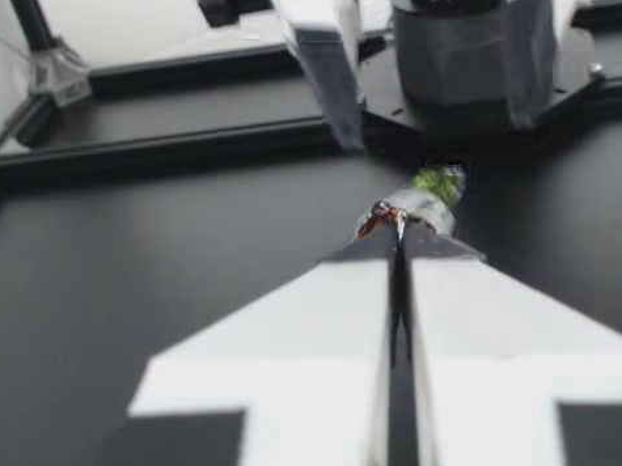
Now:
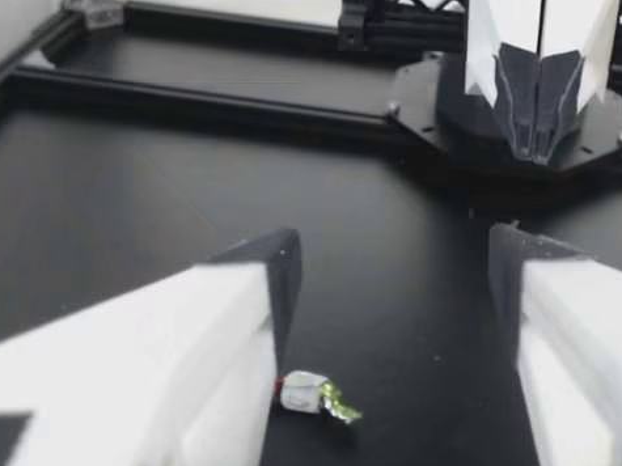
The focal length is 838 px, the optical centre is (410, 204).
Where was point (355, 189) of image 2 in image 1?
[340, 188]
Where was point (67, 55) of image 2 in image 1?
[44, 137]
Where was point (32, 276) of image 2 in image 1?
[39, 351]
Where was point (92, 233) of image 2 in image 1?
[91, 296]
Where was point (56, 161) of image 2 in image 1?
[48, 237]
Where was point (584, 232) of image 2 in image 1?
[576, 171]
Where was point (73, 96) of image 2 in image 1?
[54, 172]
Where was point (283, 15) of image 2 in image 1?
[246, 45]
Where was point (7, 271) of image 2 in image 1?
[14, 352]
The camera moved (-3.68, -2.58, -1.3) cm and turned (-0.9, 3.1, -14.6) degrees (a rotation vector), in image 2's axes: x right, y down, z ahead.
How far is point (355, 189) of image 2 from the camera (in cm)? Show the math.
In image 1: (340, 188)
Lens distortion: small
With the camera's turn undone = (340, 188) rotated by (0.9, -3.1, 14.6) degrees = (303, 152)
Disparity in x = 303 - 355 = -52 px
Pixels from centre = 303 - 410 = -107 px
Depth = (focal length * move right - pixels from centre * move ahead) / disparity = (838 * (-3.68) - (-107) * (-1.3)) / (-52) = (-3083.84 - 139.1) / (-52) = -3222.94 / (-52) = 62.0 cm
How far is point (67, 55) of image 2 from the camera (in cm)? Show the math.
In image 1: (44, 137)
Lens distortion: small
With the camera's turn undone = (44, 137) rotated by (0.9, -3.1, 14.6) degrees = (20, 24)
Disparity in x = 20 - 67 = -47 px
Pixels from centre = 20 - 410 = -390 px
Depth = (focal length * move right - pixels from centre * move ahead) / disparity = (838 * (-3.68) - (-390) * (-1.3)) / (-47) = (-3083.84 - 507) / (-47) = -3590.84 / (-47) = 76.4 cm
